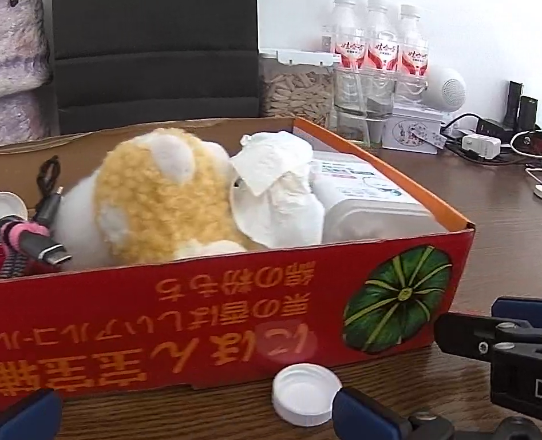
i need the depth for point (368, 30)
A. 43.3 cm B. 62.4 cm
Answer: B.
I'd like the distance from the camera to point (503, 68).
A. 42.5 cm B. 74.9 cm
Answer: B.
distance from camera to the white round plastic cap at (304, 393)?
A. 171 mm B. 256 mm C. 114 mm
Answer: A.
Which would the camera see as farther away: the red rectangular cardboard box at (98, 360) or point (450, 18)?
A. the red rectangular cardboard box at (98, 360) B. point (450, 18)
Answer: B.
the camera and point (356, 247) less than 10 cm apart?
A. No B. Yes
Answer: A.
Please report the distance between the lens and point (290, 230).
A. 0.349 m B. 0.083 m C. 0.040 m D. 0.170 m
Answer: D.
